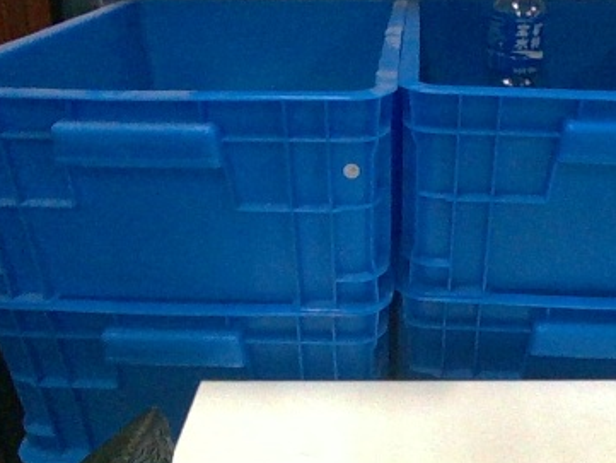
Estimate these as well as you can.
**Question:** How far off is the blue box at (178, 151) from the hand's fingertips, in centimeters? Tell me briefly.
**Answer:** 36.1 centimetres from the fingertips.

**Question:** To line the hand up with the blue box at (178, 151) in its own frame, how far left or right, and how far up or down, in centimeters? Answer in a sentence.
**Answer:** It's 14.0 centimetres left and 7.5 centimetres down in the gripper's frame.

